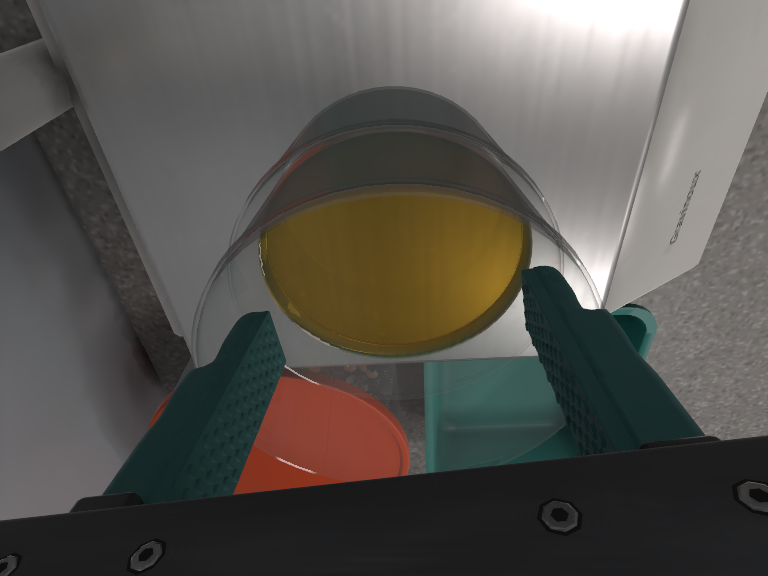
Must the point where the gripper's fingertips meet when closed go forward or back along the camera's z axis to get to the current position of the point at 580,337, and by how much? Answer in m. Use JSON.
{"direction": "back", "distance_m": 0.047}

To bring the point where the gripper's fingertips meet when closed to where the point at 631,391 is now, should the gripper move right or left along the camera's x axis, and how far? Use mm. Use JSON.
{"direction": "right", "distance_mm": 40}

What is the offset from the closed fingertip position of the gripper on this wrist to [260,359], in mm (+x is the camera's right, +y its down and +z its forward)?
(-40, 11, -12)

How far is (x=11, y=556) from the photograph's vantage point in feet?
0.213

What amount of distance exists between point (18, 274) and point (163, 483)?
270mm

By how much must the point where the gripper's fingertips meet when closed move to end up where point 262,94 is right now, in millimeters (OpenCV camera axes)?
(-51, -84, 36)

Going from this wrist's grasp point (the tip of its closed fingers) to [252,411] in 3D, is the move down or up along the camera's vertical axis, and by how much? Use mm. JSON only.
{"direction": "down", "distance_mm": 23}

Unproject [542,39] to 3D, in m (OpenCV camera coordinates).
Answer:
(0.057, -0.090, 0.176)

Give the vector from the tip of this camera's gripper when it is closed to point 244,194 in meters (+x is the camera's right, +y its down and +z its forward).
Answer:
(-0.065, -0.051, 0.062)

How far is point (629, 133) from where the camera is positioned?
0.646ft

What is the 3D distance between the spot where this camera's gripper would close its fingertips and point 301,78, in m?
0.101

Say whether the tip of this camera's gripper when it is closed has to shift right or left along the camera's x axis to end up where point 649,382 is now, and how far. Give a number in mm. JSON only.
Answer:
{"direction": "right", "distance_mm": 44}

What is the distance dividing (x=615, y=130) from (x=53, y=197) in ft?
1.107

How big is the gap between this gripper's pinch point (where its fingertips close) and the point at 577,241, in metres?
0.119

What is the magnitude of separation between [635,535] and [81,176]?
367mm

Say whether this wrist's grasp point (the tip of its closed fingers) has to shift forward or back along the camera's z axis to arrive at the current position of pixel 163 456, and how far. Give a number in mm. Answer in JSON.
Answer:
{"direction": "back", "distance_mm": 55}

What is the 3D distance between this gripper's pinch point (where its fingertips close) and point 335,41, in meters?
0.104

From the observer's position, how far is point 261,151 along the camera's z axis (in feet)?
0.663

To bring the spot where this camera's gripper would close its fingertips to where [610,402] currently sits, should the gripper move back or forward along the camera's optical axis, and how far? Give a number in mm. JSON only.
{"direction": "back", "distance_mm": 65}

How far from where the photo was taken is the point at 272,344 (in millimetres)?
149
